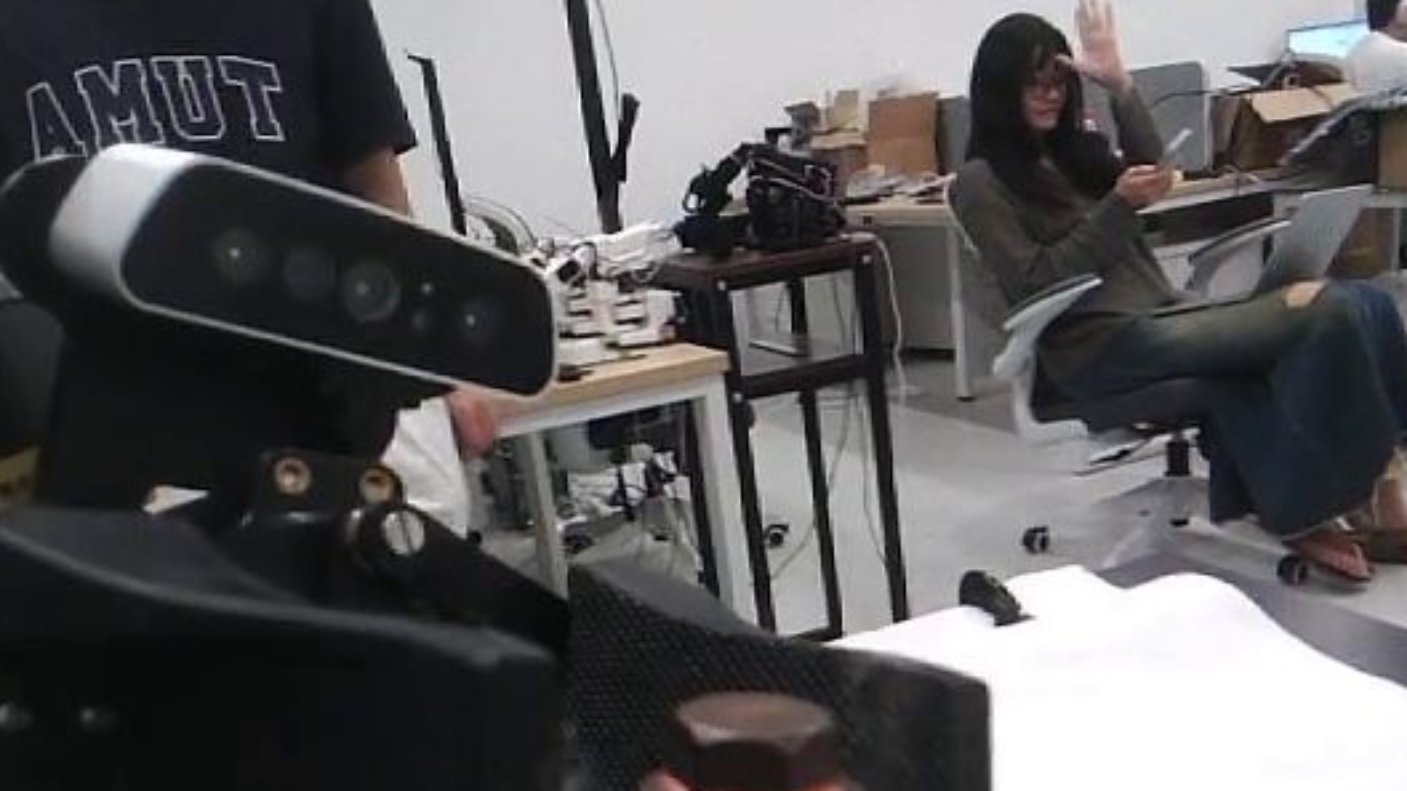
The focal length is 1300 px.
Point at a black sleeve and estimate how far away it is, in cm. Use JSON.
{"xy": [366, 123], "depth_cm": 145.5}
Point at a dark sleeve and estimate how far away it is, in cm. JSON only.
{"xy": [1024, 259], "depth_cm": 252.1}
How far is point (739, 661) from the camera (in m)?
0.182
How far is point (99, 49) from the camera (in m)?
1.279
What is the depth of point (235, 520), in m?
0.187
